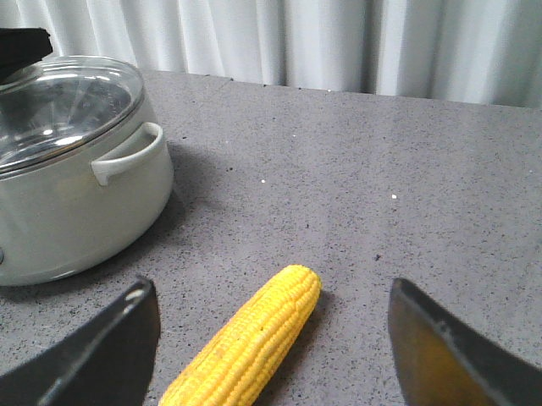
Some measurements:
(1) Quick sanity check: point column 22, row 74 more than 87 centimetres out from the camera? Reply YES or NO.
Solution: NO
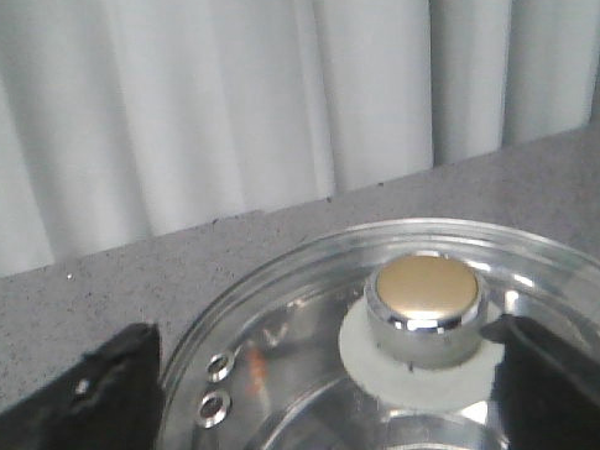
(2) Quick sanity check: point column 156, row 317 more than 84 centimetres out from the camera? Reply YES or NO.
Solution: NO
